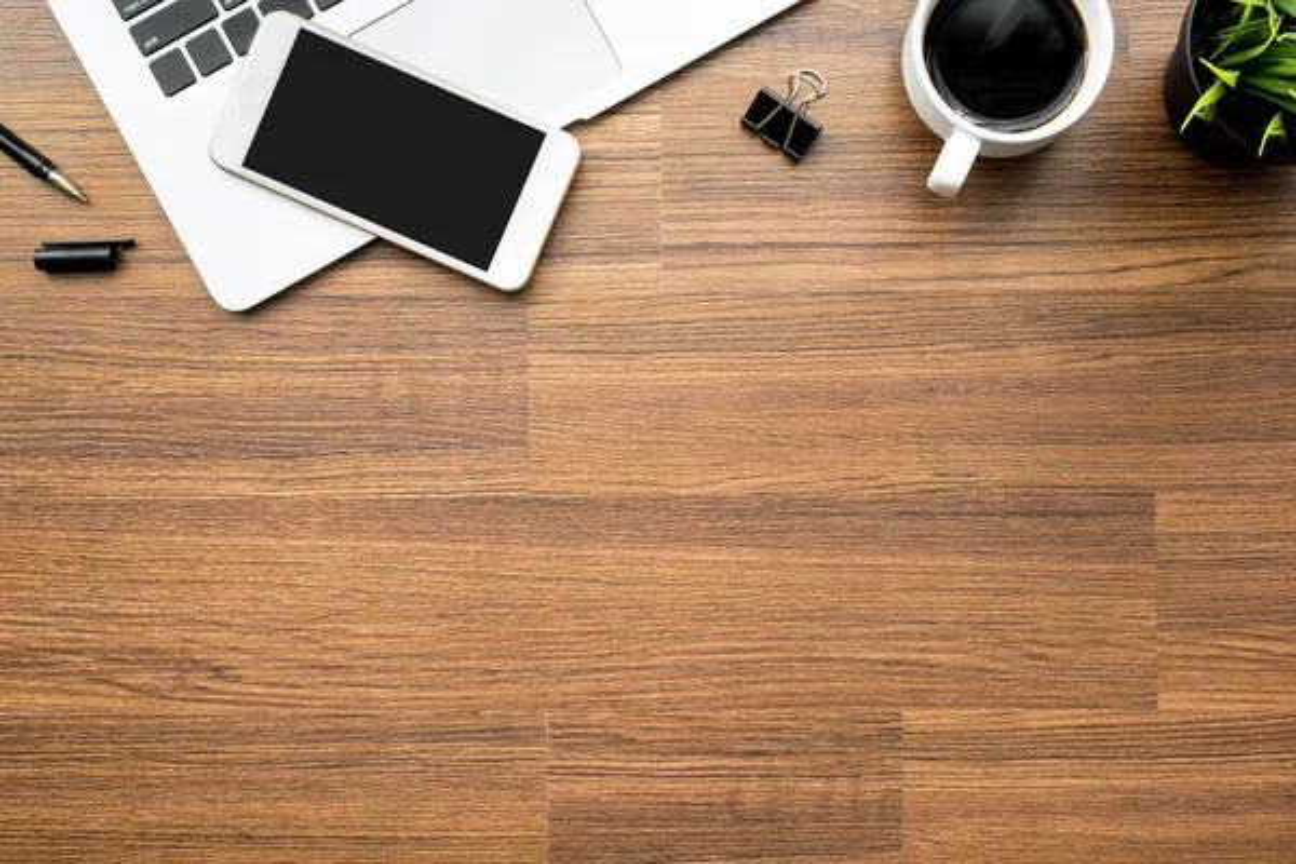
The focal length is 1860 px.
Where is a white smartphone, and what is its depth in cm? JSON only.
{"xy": [394, 152], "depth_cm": 75.9}
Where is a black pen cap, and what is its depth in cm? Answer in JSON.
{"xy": [81, 255], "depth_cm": 76.2}
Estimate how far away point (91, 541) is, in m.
0.777
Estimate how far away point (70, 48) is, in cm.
76.5
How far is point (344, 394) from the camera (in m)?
0.771
